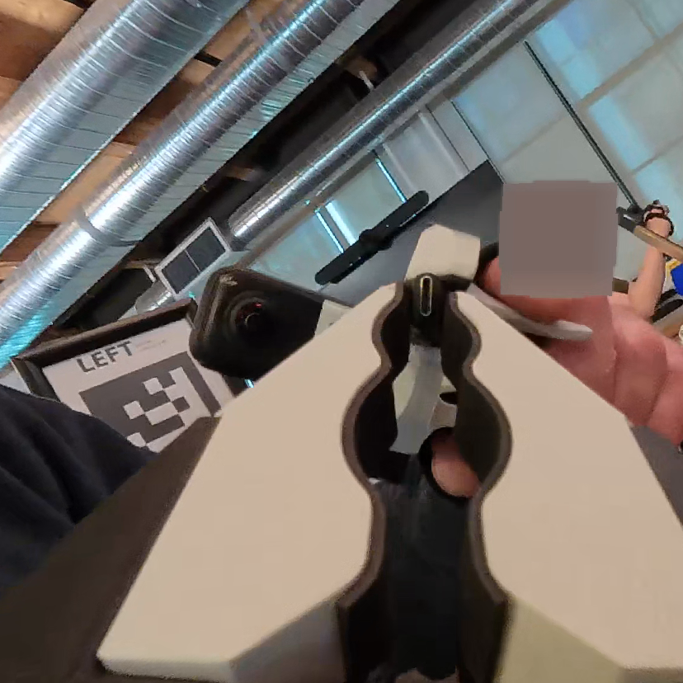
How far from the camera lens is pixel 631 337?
0.718 feet

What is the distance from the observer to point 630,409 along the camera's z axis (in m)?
0.216

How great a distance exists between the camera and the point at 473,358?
10.7cm

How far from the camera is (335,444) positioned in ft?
0.298
